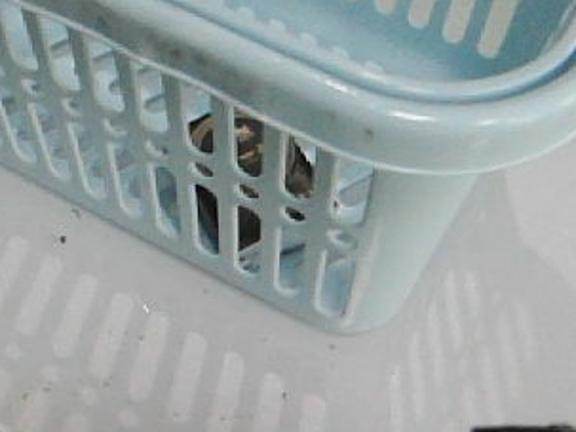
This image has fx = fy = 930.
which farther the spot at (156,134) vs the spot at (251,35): spot at (156,134)
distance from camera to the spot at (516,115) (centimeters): 24.3
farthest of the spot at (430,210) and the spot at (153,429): spot at (153,429)
